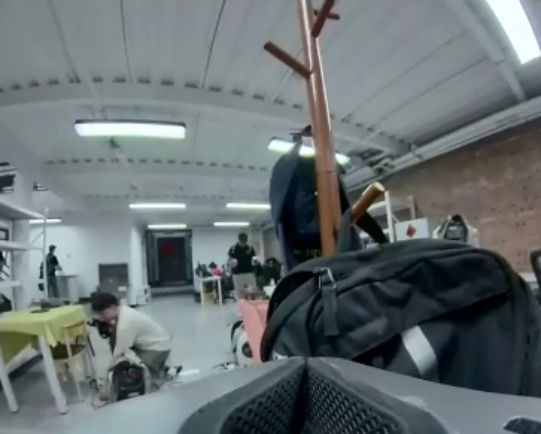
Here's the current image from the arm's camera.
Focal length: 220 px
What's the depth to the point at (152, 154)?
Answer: roughly 139.0 inches
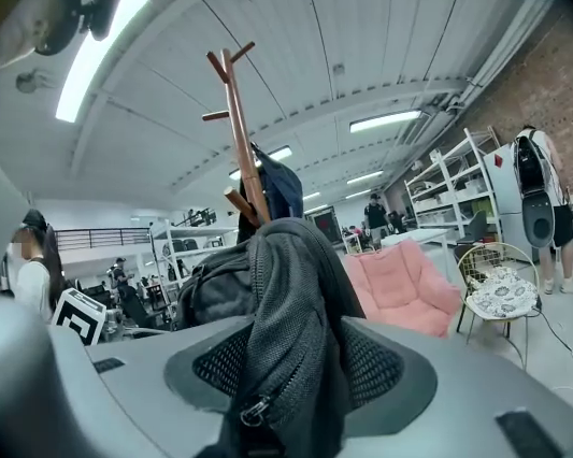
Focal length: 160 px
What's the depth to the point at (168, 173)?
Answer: roughly 102.6 inches
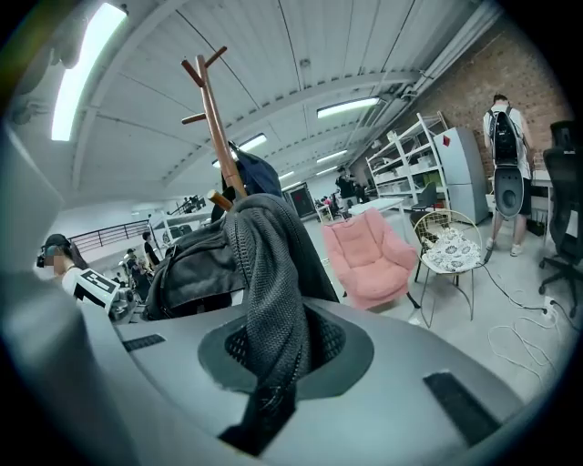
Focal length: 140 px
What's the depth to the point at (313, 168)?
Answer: roughly 197.3 inches
